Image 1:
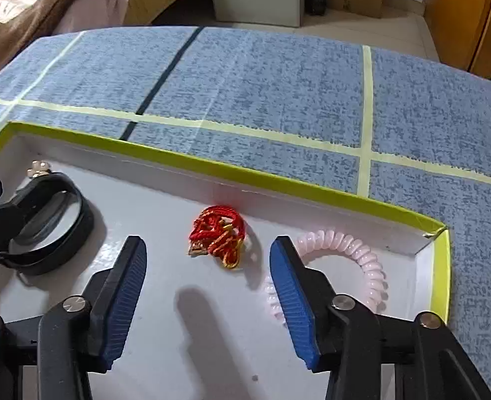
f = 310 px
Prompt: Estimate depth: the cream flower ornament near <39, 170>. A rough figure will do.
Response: About 16 centimetres.

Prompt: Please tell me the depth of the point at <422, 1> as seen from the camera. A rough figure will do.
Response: That's 115 centimetres.

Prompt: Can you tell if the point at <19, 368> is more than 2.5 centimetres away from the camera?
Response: yes

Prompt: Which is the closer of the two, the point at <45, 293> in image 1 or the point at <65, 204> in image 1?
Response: The point at <45, 293> in image 1 is in front.

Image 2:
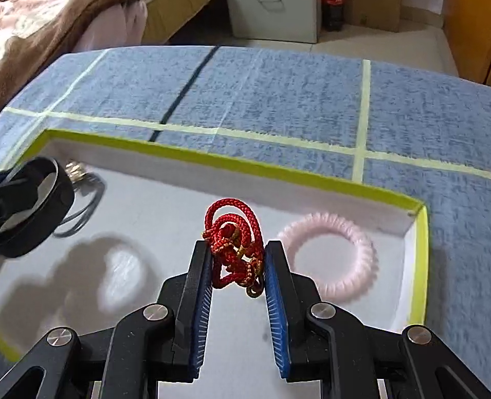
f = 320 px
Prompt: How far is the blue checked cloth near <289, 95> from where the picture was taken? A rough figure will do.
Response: Estimated at 24 centimetres.

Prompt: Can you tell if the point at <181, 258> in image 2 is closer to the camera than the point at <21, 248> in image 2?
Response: no

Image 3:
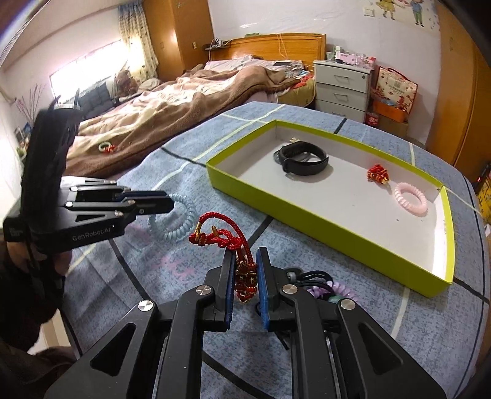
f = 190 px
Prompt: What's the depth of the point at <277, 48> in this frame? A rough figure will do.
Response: Around 130 centimetres.

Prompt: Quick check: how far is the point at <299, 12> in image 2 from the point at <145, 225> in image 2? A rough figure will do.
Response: Around 122 centimetres, point to point.

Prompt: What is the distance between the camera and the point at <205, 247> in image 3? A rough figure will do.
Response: It's 17 centimetres away.

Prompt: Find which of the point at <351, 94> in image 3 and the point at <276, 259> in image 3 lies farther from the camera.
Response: The point at <351, 94> in image 3 is deeper.

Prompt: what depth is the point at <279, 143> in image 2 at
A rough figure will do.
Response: Roughly 22 centimetres from the viewpoint.

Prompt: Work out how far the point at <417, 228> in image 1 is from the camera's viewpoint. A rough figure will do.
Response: 12 centimetres.

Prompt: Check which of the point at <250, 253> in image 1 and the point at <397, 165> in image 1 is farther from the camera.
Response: The point at <397, 165> in image 1 sits farther back.

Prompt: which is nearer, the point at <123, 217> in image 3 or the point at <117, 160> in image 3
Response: The point at <123, 217> in image 3 is closer to the camera.

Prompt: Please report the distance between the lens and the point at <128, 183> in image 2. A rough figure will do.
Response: It's 21 centimetres away.

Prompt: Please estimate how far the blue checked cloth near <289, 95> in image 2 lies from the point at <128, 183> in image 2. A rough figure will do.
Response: Just about 14 centimetres.

